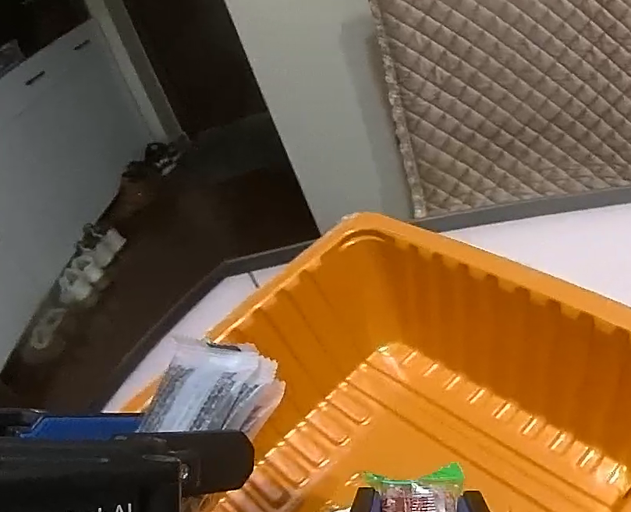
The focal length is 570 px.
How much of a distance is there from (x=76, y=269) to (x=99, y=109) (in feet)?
2.72

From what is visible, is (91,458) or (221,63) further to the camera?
(221,63)

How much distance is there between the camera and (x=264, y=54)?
118.8 centimetres

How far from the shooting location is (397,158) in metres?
1.29

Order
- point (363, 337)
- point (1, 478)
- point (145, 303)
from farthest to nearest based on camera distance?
point (145, 303) > point (363, 337) > point (1, 478)

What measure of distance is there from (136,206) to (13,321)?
31.72 inches

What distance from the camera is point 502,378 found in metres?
0.26

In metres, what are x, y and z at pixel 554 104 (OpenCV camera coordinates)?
(0.373, -0.258, 0.873)

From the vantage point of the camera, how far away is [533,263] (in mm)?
341

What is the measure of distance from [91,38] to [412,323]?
275.1 cm

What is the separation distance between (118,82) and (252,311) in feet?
9.09

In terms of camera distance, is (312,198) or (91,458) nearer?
(91,458)

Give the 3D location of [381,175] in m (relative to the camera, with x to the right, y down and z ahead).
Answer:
(0.147, -0.185, 1.326)

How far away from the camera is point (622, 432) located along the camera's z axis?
0.21 metres

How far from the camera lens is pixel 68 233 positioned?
2.30 m

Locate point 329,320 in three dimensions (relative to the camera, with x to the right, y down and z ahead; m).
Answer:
(0.007, 0.034, 0.305)

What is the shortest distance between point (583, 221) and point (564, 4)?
1.963 feet

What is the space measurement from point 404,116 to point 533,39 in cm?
24.6

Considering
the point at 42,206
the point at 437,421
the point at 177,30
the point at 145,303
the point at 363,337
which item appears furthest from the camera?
the point at 177,30

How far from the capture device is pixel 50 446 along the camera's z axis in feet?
0.33

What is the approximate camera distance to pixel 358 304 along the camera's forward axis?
312 millimetres

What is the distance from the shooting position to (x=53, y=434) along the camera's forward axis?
0.17 meters

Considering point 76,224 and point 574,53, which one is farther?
point 76,224
